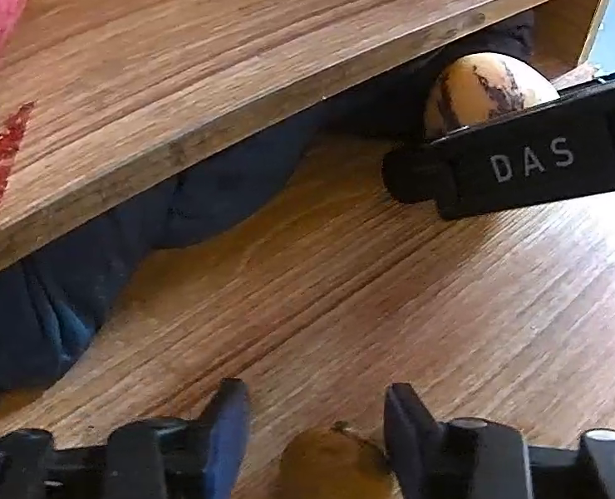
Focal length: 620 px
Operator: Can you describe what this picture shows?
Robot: A gripper's dark fingers are around a brownish, fruit-like object on a wooden surface, with dark blue fabric under a wooden ledge and a yellow fruit with dark streaks behind a black part marked "DAS".
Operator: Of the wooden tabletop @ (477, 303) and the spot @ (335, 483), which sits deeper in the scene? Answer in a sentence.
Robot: The wooden tabletop is the farther one.
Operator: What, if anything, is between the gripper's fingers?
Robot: A rounded brownish object that looks like a fruit with a small stem is between the fingers, though it isn't clear whether they are gripping it.
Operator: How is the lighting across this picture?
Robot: The right side is bright with a pale glare, while the area under the wooden ledge is in shadow.
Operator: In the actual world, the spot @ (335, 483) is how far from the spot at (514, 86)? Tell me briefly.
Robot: Close to 137 mm.
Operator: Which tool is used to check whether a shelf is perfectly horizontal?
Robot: A spirit level
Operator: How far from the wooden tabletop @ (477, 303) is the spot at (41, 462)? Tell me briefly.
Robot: 148 mm
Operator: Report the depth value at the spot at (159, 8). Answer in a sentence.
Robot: The depth is 171 mm.
